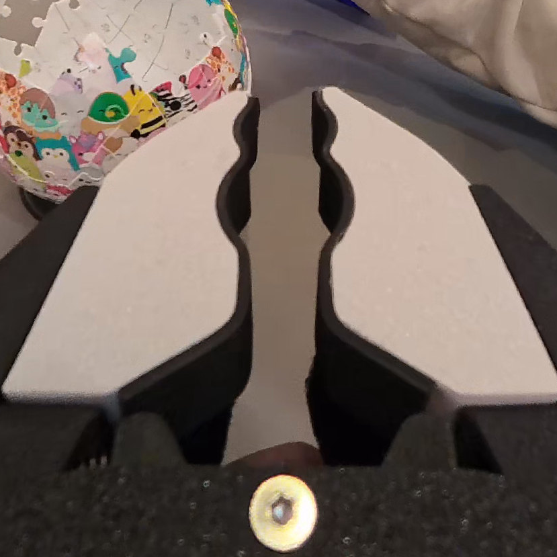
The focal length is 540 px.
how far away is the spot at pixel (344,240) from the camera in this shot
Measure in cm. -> 8.4
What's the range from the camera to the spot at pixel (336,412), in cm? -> 25.0
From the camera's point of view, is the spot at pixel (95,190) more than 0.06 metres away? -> Yes
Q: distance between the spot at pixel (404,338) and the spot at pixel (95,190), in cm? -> 5.6
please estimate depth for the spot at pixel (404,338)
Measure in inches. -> 2.9
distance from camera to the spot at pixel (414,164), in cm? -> 9.7
